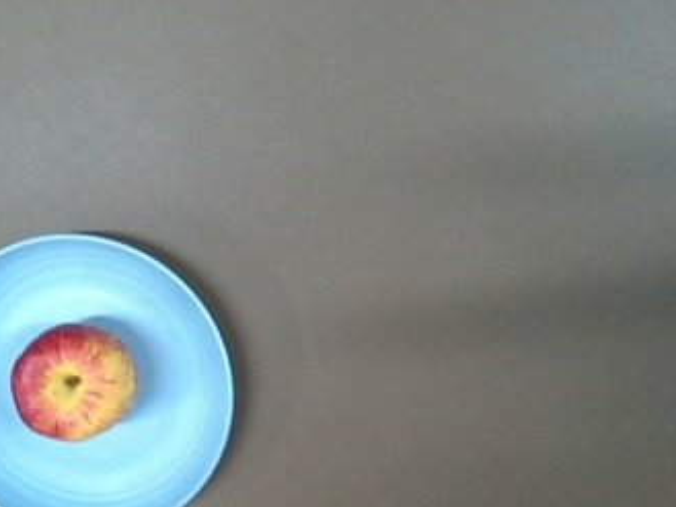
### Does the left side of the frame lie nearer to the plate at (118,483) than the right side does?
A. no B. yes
B

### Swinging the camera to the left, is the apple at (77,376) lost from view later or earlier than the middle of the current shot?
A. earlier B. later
B

